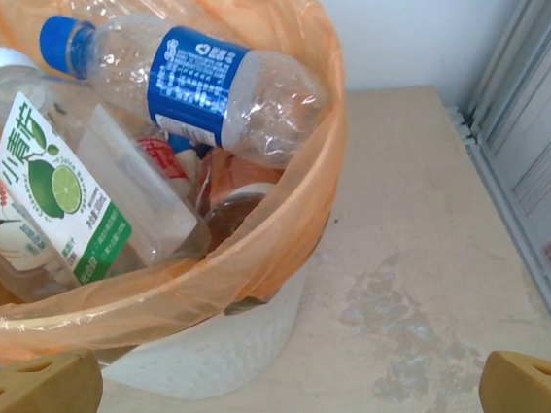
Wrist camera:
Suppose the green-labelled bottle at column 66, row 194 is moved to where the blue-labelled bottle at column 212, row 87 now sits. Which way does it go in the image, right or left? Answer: right
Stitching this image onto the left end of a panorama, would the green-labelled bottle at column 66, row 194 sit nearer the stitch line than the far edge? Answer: no
